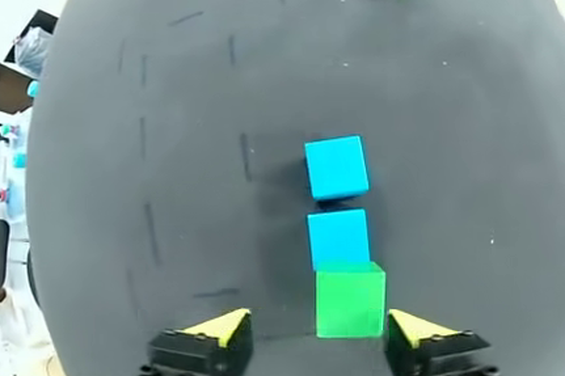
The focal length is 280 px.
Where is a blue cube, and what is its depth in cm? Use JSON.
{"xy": [338, 236], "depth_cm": 14.3}
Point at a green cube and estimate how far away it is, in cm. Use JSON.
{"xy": [350, 288], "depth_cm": 11.3}
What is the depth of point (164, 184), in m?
0.178
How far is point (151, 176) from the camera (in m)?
0.178
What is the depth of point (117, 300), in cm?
17.7
